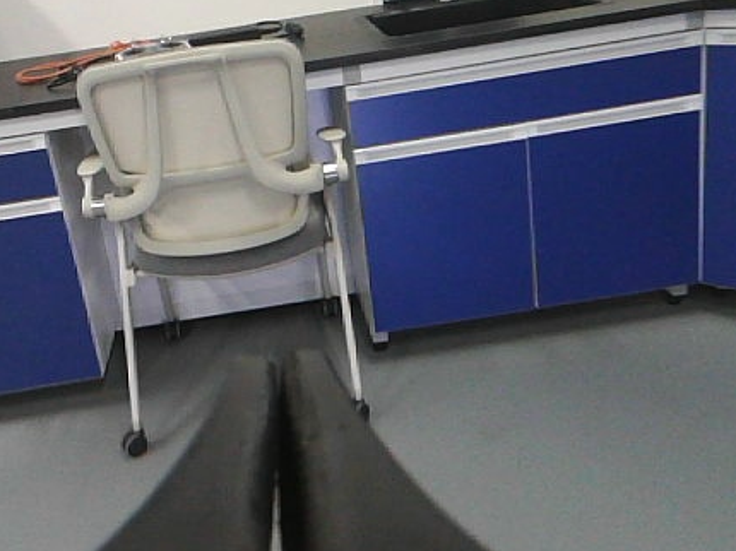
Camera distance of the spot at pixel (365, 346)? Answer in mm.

Roughly 2162 millimetres.

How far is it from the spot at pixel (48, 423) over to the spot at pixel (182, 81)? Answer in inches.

Roughly 38.4 inches.

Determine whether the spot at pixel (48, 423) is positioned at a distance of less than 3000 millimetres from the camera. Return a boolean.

True

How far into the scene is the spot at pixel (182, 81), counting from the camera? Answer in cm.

Roughly 145.1 centimetres.

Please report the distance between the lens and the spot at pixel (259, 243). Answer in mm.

Roughly 1642 millimetres.

